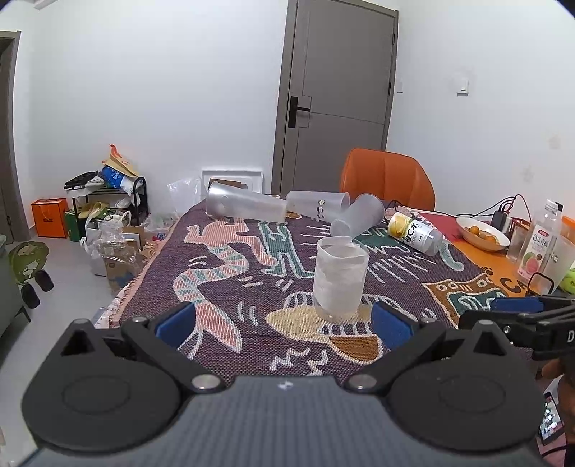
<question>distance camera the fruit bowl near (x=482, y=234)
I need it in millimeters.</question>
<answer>646 mm</answer>
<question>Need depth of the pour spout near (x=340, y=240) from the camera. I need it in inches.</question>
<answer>13.6 in</answer>
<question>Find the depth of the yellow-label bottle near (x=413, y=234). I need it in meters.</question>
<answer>0.533 m</answer>
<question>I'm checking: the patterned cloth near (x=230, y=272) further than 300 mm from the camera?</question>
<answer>Yes</answer>
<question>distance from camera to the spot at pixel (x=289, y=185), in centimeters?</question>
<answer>195.0 cm</answer>
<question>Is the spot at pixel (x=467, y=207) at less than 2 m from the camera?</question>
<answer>Yes</answer>
